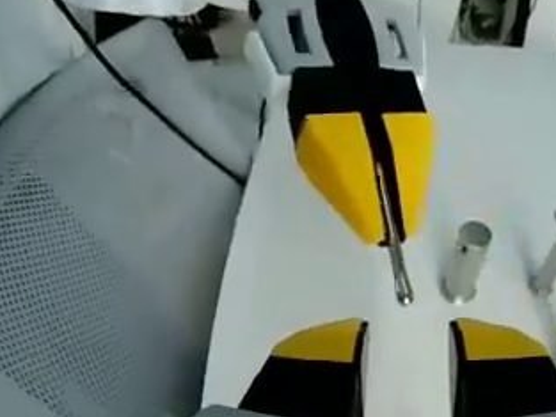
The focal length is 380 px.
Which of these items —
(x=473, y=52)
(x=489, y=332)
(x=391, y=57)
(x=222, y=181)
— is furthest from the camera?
(x=473, y=52)

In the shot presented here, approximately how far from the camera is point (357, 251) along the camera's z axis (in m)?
0.276

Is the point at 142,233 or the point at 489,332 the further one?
the point at 142,233

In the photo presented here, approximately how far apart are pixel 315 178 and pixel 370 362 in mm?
145

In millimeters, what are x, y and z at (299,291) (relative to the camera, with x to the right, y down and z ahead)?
(13, 58, 262)

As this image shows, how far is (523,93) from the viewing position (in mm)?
385

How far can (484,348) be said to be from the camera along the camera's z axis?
8.2 centimetres

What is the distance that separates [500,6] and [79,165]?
2.802 metres

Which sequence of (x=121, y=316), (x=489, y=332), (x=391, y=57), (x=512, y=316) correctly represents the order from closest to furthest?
(x=489, y=332) → (x=391, y=57) → (x=512, y=316) → (x=121, y=316)

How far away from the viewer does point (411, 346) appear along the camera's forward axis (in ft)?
0.712

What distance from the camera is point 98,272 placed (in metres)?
0.239

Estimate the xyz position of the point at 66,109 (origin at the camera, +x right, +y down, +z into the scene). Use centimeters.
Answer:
(-15.5, -6.1, 23.2)

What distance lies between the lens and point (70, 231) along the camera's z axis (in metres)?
0.227

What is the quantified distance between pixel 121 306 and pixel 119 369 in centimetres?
4.5

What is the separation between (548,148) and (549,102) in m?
0.107

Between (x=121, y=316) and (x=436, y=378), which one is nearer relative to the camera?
(x=436, y=378)

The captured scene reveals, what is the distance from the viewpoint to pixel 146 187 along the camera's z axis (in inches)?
11.23

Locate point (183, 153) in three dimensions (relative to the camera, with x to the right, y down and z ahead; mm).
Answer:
(-82, -44, 316)

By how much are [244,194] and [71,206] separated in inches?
6.60

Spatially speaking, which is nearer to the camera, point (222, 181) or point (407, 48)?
point (407, 48)

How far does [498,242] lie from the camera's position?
0.253 metres

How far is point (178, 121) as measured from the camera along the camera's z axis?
0.309m

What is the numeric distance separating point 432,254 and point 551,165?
169 millimetres
